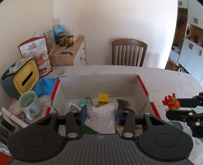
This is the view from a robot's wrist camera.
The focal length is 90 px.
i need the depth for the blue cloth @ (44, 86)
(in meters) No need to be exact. Depth: 0.37 m.
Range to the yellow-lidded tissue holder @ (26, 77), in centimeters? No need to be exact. Around 34 cm.
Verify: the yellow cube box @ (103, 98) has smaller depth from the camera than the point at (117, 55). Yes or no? yes
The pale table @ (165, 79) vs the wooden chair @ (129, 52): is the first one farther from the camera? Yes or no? no
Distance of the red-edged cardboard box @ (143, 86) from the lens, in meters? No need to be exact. The red-edged cardboard box @ (143, 86) sits about 0.28 m away.
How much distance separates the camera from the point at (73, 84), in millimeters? About 325 mm.
